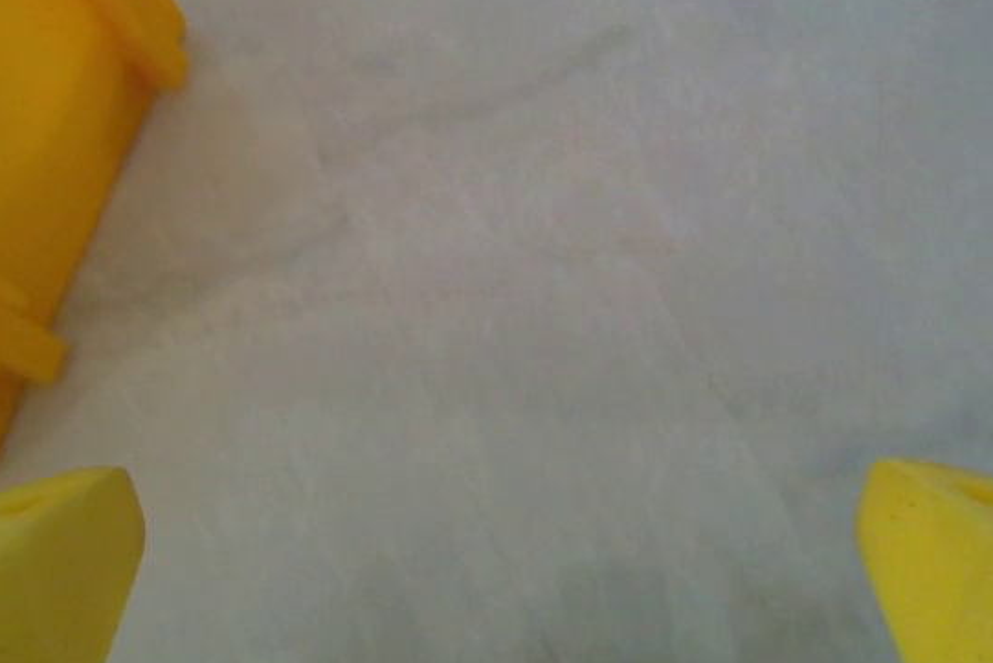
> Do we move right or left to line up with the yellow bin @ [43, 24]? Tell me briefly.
left
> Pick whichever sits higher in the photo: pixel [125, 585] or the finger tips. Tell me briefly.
The finger tips are higher in the photo.
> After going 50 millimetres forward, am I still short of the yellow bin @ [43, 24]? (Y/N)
Y
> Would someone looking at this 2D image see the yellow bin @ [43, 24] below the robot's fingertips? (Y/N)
N.
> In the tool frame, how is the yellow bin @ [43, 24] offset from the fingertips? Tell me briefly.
It's 102 millimetres left, 43 millimetres up and 98 millimetres forward.
